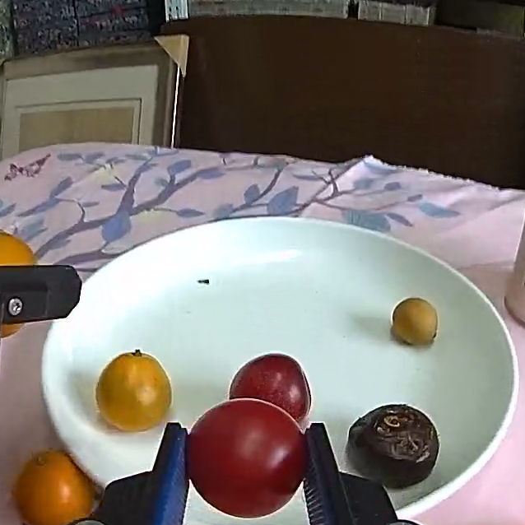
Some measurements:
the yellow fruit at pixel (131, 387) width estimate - 3.7 cm.
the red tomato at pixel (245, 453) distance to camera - 11.2 cm.
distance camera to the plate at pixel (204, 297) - 34.6 cm.
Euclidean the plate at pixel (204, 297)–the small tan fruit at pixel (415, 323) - 14.1 cm.
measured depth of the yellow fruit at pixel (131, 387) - 23.2 cm.
